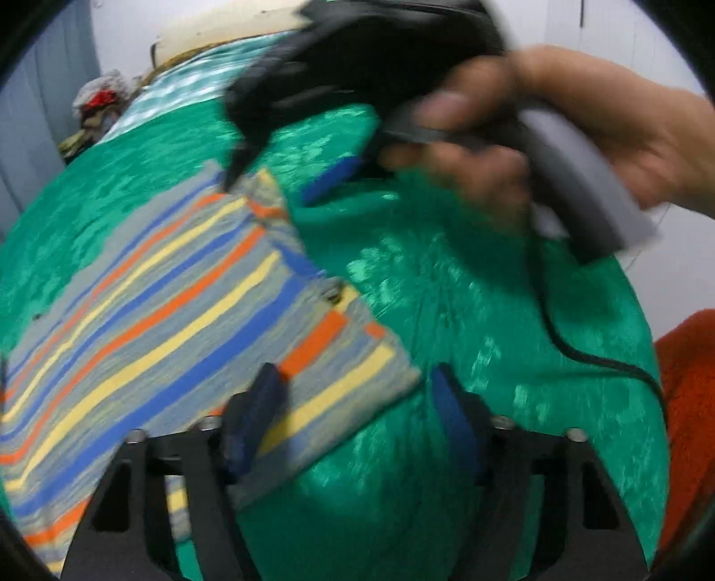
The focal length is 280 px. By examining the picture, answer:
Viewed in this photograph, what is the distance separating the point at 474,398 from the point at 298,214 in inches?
6.04

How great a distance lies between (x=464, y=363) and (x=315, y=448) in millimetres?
69

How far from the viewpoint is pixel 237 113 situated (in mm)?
99

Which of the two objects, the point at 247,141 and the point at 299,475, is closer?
the point at 299,475

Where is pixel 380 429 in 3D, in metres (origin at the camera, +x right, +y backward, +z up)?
(0.010, -0.096, -0.051)

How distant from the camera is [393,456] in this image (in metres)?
0.09

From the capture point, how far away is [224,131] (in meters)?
0.34

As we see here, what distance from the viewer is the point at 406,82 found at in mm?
102

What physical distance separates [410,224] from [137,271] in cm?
19.9

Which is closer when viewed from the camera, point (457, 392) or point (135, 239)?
point (457, 392)

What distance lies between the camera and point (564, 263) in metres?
0.13

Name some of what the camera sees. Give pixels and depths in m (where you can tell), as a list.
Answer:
- folded striped sweater (148, 340): 0.130 m
- checked sheet (215, 85): 0.771 m
- green bedspread (469, 286): 0.127 m
- black cable (581, 353)

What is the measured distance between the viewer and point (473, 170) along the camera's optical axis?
9.3 centimetres

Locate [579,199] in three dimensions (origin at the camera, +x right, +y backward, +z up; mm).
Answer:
(79, -68, 34)

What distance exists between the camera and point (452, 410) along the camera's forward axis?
0.273 feet

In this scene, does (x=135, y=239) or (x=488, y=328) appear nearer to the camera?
(x=488, y=328)

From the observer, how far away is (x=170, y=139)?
0.38 metres

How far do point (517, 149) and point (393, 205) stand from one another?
0.10m
